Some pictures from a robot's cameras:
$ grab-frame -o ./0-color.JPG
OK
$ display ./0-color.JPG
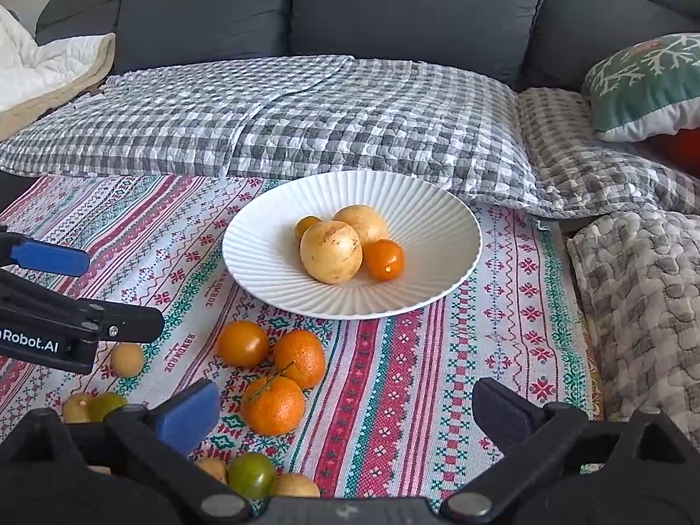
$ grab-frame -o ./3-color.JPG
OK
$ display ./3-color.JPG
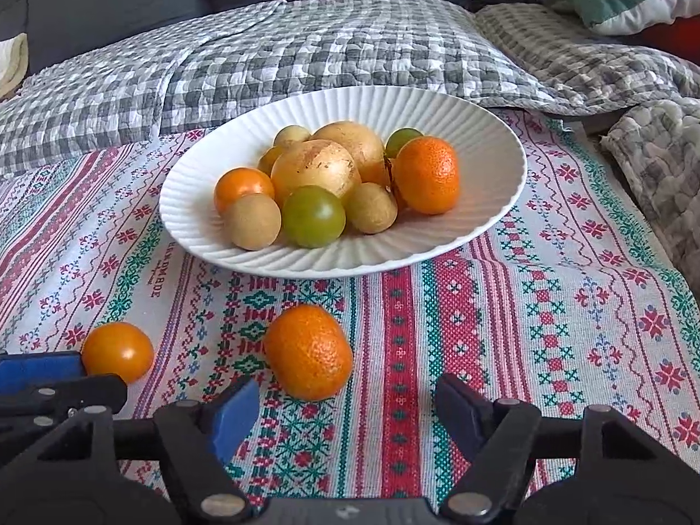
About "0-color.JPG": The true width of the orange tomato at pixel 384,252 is 3.2 cm.
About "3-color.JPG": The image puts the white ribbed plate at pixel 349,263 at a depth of 16.9 cm.
